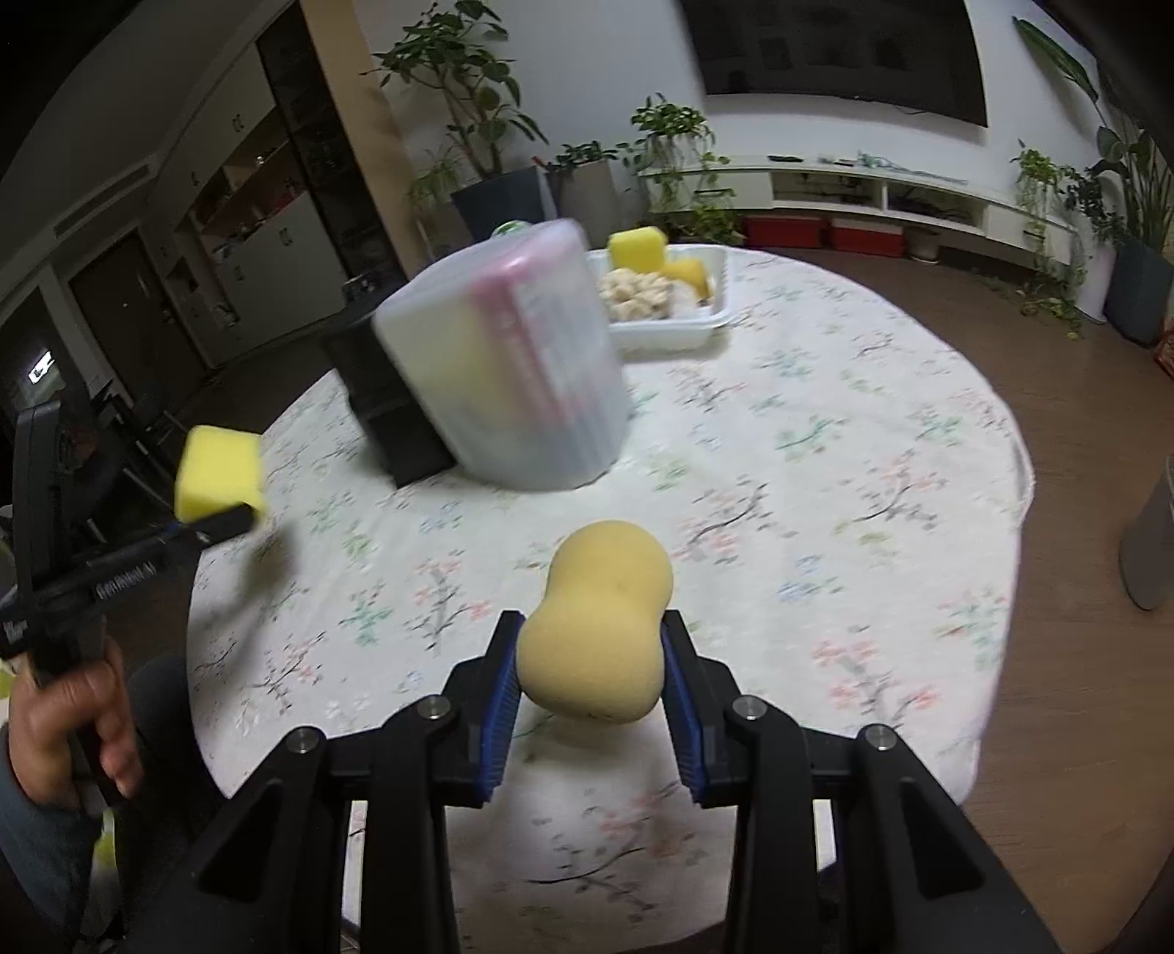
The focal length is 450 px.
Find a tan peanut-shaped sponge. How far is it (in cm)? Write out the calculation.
Position in the image: (610, 624)
Edge pixels: (531, 613), (660, 626)
Apparent span = sqrt((660 - 531)^2 + (626 - 613)^2) = 130 px
Real span: about 3.1 cm
Depth = focal length * real span / apparent span = 450 * 3.1 / 130 = 10.7 cm
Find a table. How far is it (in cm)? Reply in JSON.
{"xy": [844, 478], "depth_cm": 20.3}
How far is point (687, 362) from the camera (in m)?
0.301
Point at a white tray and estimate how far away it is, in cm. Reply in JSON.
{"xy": [665, 336], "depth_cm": 29.7}
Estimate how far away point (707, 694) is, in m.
0.081
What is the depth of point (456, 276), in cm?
17.6
